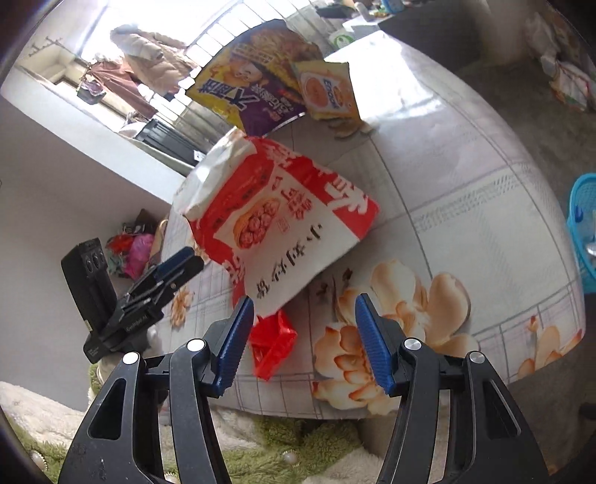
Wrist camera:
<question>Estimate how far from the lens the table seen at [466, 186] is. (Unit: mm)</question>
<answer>136 mm</answer>
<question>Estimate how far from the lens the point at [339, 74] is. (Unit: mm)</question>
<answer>188 mm</answer>
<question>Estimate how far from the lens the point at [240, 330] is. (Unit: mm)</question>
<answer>95 mm</answer>
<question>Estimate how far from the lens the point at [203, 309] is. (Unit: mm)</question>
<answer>278 mm</answer>
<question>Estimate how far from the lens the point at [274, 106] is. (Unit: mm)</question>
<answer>308 mm</answer>
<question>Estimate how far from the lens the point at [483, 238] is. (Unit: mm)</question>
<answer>117 mm</answer>
